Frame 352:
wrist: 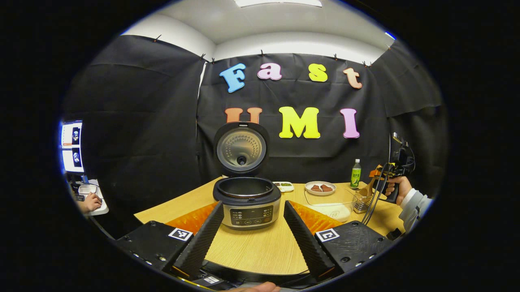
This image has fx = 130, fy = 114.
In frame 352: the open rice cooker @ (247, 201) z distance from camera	305 mm
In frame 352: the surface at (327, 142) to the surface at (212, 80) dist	1172 mm
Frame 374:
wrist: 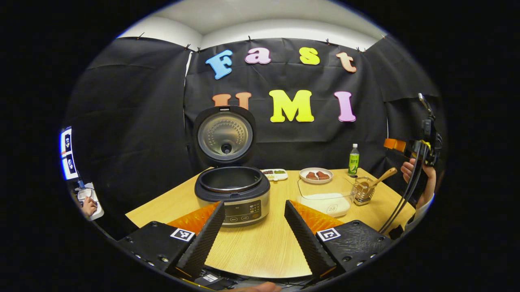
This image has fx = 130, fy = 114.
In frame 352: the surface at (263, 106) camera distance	968 mm
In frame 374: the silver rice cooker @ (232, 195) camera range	265 mm
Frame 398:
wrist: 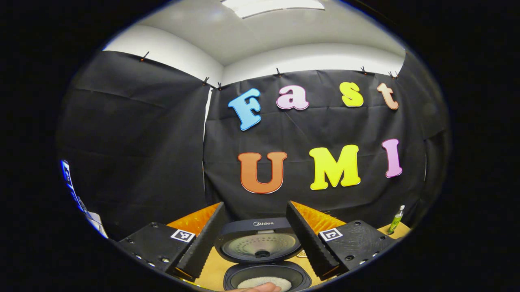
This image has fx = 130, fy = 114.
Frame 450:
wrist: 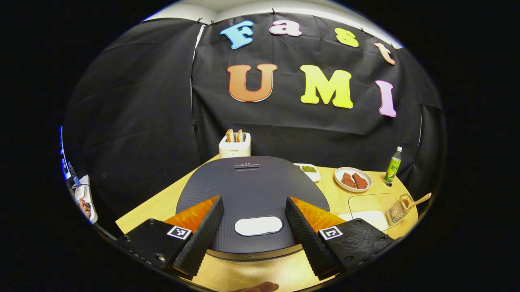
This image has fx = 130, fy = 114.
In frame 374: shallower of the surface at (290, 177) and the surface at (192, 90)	The surface at (290, 177)
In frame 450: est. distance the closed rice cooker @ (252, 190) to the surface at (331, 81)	744 mm
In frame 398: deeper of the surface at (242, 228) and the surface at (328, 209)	The surface at (328, 209)
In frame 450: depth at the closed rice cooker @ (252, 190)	168 mm
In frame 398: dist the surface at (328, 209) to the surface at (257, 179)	464 mm
